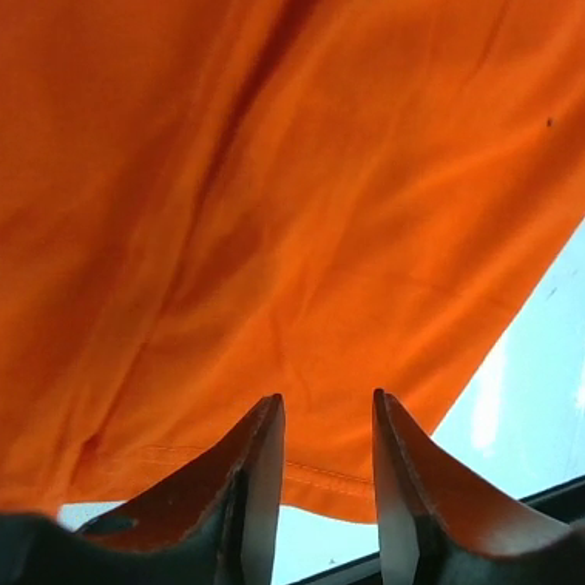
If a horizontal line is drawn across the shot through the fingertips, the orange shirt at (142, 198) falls above it.
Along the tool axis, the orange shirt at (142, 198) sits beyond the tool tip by 46 millimetres.
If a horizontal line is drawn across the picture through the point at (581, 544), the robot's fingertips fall above it.
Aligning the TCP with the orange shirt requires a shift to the left.
